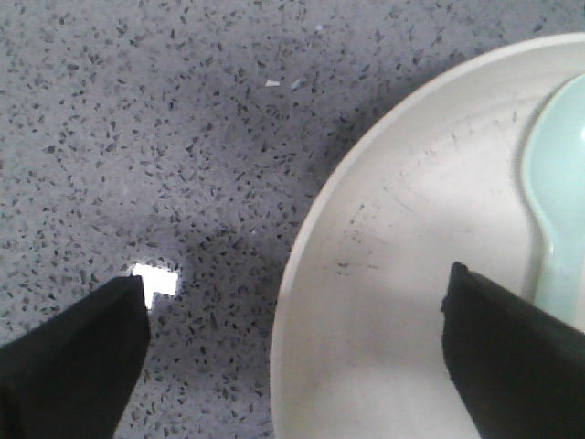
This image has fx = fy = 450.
- Now find how far pixel (379,334) is from pixel (516,357).
A: 155 mm
B: 78 mm
- B
- Measure how far pixel (490,175) and pixel (172,240) are from each other.
A: 57 mm
B: 113 mm
- B
- How far would I have to move to get from pixel (164,390) to pixel (169,358) in a straight line?
- 11 mm
- distance camera pixel (519,176)
A: 275 mm
B: 91 mm
C: 158 mm
- C
- Pixel (379,334) — depth?
A: 90 mm
B: 155 mm
- B
- Say whether pixel (516,357) sits closer to the lens than pixel (169,358) does.
A: No
B: Yes
- B
